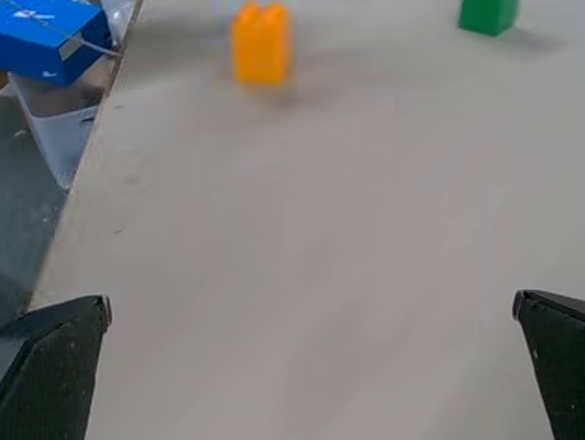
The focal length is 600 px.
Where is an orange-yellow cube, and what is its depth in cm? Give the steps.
Position in the image: (261, 31)
Opposite edges: (260, 8), (260, 82)
Apparent size = 82 - 8 = 74 px
Physical size ~ 4.3 cm
Distance = focal length * physical size / apparent size = 600 * 4.3 / 74 = 34.9 cm
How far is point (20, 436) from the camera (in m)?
0.07
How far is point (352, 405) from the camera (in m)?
0.20
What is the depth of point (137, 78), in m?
0.39
